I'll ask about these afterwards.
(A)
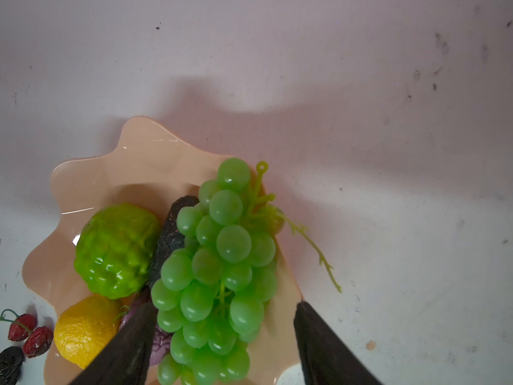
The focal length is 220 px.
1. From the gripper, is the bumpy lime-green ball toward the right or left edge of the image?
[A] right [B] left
[B]
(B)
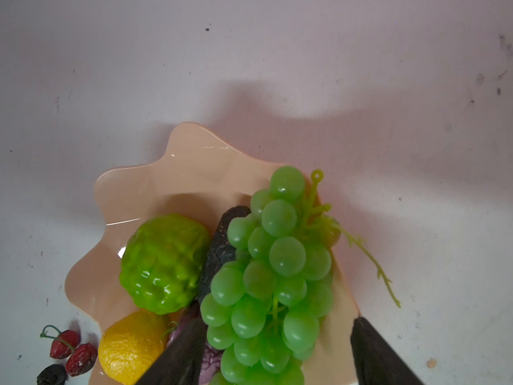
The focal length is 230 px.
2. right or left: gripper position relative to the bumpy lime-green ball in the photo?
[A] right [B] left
[A]
